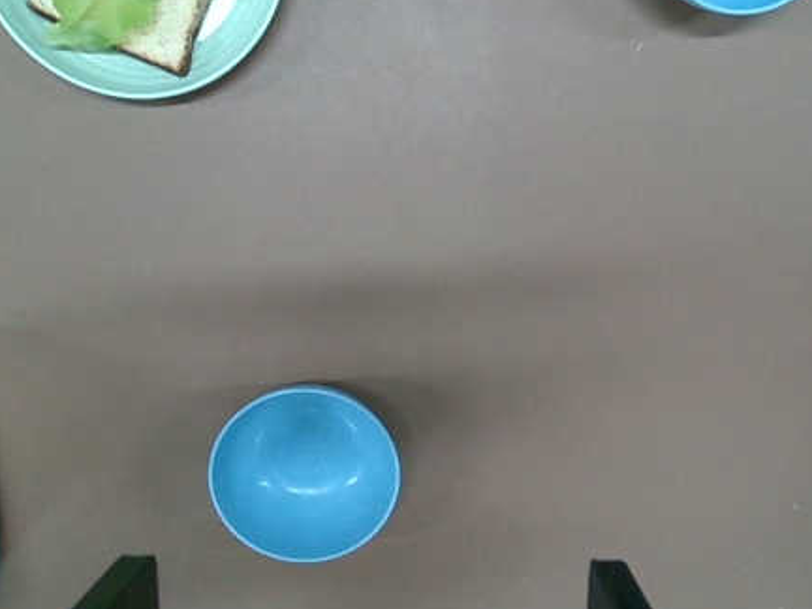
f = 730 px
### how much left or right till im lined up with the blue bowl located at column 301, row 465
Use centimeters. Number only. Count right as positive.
-8.4

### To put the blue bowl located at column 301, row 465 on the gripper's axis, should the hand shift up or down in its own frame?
down

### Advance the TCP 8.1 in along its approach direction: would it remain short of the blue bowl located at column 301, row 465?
Yes

